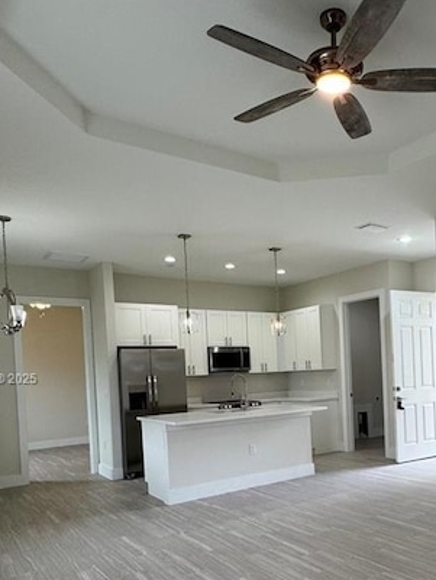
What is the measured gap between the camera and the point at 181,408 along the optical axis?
726 centimetres

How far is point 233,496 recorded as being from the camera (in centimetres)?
524

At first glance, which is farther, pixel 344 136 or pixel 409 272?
pixel 409 272

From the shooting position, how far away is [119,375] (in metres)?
7.10

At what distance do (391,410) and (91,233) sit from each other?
4.46 metres

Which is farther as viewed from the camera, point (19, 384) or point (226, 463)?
point (19, 384)

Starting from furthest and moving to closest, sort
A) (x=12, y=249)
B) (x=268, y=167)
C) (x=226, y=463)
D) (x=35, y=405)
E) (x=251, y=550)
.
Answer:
(x=35, y=405) > (x=12, y=249) > (x=226, y=463) > (x=268, y=167) > (x=251, y=550)

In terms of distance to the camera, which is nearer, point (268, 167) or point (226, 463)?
point (268, 167)

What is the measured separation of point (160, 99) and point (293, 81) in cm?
85

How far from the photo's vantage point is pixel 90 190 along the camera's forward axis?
15.2 ft

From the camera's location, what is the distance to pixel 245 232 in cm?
580

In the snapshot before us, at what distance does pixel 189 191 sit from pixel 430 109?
212 centimetres

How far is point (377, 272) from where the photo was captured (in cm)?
717

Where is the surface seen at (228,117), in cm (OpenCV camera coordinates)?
(12, -112, 363)

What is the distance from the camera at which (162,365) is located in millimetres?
7303

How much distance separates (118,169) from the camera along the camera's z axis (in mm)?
4193

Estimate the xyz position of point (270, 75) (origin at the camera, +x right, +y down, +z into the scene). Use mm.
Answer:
(341, -1188, 3059)

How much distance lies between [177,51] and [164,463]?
156 inches

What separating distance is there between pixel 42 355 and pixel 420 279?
297 inches

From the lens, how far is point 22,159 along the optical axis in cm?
409

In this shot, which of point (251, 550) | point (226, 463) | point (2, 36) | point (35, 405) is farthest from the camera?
point (35, 405)

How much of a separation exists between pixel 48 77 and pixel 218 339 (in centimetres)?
537

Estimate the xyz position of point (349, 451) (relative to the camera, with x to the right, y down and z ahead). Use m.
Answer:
(2.13, 2.64, 7.30)
